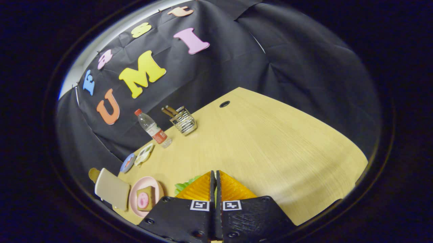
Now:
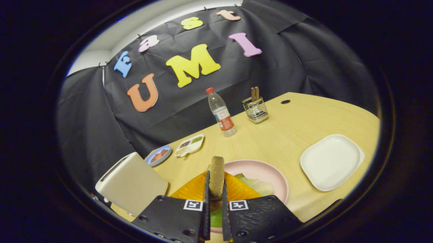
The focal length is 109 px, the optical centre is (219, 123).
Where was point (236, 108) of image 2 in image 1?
hidden
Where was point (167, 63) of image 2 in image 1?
[119, 77]
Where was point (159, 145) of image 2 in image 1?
[130, 152]
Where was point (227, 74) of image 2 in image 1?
[173, 78]
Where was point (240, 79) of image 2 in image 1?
[185, 80]
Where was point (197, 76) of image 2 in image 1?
[146, 85]
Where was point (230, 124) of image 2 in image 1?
[162, 139]
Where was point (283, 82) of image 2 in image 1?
[239, 74]
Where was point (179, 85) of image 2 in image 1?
[133, 96]
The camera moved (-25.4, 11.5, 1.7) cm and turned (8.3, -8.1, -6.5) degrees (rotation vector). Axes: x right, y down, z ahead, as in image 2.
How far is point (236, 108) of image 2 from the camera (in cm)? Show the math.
Match in image 1: hidden, so can't triangulate
Depth ≈ 80.3 cm
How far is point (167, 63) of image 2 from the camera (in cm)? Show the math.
Match in image 1: (119, 77)
Lens distortion: too large to triangulate
Depth ≈ 67.4 cm
